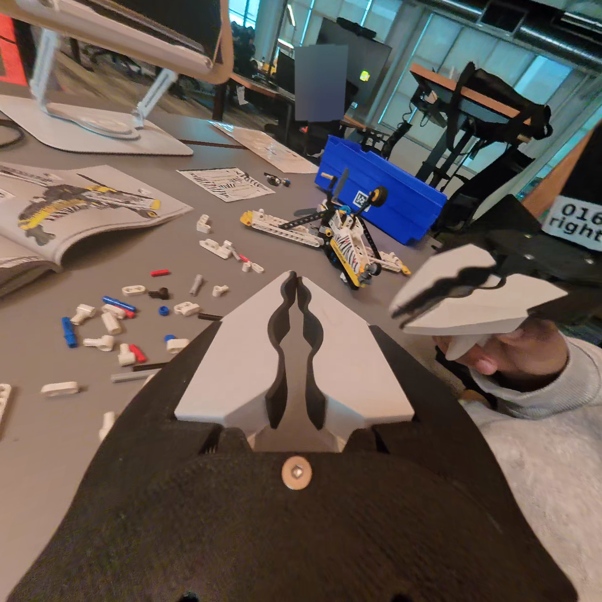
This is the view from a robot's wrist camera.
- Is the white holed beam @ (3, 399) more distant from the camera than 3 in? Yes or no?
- Yes.
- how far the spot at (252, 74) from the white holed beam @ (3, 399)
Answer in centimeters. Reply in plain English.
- Taking depth into account, the spot at (252, 74) and the white holed beam @ (3, 399) are 297.3 cm apart.
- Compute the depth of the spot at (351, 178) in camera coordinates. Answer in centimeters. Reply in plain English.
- The spot at (351, 178) appears at a camera distance of 56.0 cm.
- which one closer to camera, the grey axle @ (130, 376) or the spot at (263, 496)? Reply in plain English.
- Weighing the grey axle @ (130, 376) against the spot at (263, 496) for camera distance, the nearer is the spot at (263, 496).
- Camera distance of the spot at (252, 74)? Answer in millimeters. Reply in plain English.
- Seen from the camera, the spot at (252, 74) lies at a depth of 2248 mm.
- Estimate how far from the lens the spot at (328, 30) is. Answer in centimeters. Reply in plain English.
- The spot at (328, 30) appears at a camera distance of 494.0 cm.
